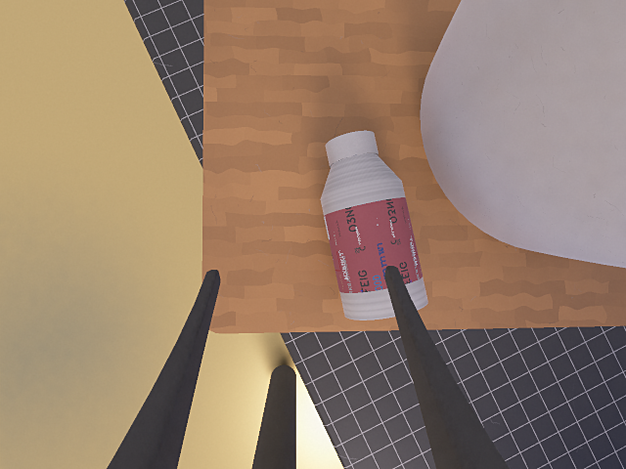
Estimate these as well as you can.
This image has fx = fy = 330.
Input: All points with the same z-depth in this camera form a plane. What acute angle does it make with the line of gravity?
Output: 86 deg.
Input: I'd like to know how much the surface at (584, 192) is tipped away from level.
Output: 87 deg.
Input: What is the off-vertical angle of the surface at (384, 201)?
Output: 75 deg.
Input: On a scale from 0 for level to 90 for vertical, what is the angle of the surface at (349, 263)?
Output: 47 deg.
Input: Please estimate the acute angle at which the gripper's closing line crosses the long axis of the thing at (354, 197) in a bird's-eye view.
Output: 79 deg.
